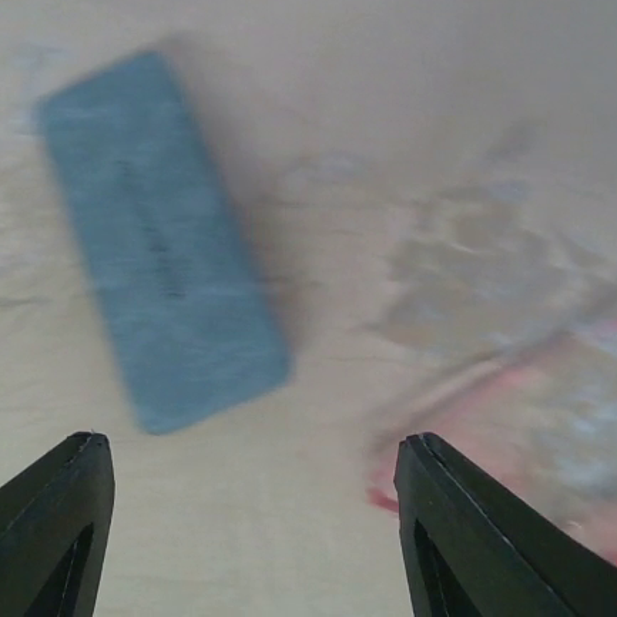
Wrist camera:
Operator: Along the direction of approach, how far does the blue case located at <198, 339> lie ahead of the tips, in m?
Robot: Roughly 0.113 metres ahead of the tips.
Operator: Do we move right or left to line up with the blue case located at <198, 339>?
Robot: The answer is left.
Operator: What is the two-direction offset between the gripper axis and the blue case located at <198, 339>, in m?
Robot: You'd move 0.023 metres to the left and 0.048 metres down.
